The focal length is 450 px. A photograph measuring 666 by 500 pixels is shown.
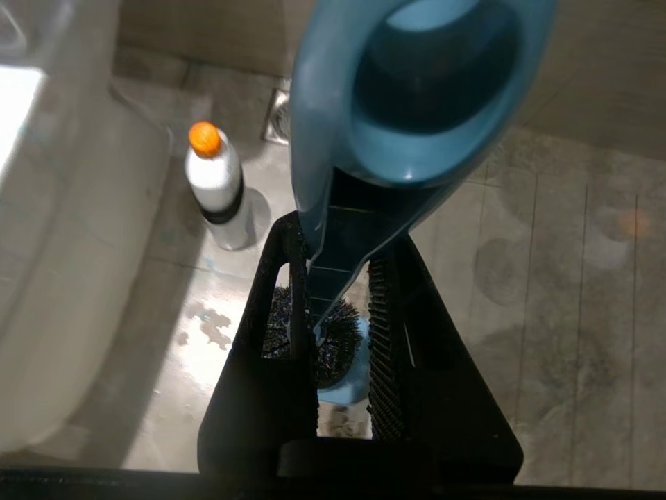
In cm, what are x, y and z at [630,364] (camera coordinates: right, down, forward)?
(44.2, 17.2, 69.5)

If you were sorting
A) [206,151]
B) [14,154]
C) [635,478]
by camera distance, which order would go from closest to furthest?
1. [14,154]
2. [206,151]
3. [635,478]

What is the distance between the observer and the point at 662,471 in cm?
64.9

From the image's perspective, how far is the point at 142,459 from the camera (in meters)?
0.622

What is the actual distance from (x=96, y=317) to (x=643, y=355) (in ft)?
2.626

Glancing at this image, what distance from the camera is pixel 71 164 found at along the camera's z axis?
1.265 ft

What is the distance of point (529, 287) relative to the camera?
72.8cm

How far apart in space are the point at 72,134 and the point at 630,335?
79.7cm

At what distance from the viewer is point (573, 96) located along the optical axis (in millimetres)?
678

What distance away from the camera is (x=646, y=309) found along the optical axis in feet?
2.396

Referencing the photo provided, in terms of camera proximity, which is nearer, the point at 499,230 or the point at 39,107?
the point at 39,107

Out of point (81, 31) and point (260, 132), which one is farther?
point (260, 132)

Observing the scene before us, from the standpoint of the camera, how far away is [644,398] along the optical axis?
68.0 cm

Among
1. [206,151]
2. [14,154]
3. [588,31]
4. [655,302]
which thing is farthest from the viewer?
[655,302]

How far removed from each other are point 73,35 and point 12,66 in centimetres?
5.8

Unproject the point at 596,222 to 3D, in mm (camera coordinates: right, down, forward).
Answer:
(439, -46, 779)

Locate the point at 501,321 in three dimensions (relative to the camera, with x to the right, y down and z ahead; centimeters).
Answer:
(25.7, 10.9, 70.3)

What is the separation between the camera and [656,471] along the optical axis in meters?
0.648

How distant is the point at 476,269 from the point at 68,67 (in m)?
0.625

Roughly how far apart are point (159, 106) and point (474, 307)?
0.627m

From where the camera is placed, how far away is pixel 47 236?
14.95 inches

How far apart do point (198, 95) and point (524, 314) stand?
0.658 m
